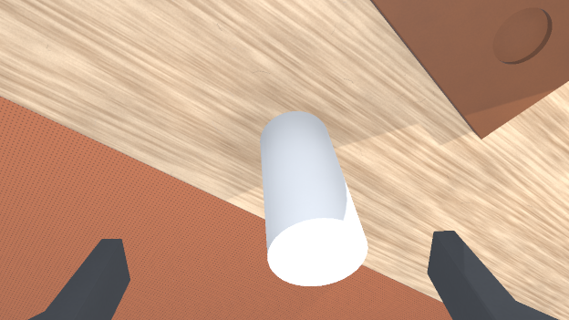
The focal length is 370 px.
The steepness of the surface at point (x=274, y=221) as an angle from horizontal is 90°.
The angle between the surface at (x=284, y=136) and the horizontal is 90°.
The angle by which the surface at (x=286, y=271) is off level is 0°.
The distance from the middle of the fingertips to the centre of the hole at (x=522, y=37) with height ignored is 12.8 centimeters.
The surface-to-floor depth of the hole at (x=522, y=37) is 0.3 centimeters.
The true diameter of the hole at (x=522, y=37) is 2.7 centimeters.
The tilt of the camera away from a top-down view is 37°.
